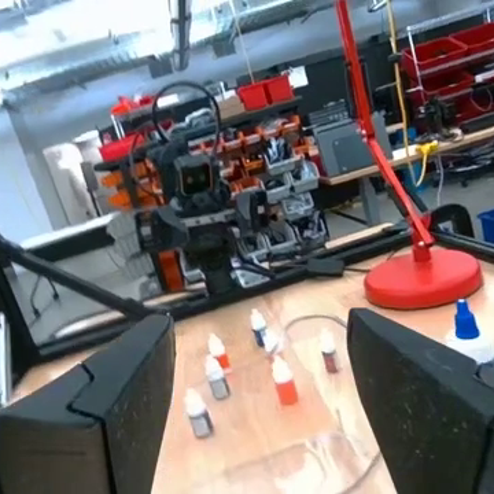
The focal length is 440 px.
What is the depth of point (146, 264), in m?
2.83
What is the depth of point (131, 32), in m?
4.55
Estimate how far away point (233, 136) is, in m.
2.27
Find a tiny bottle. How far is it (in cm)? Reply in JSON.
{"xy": [220, 386], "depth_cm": 48.1}
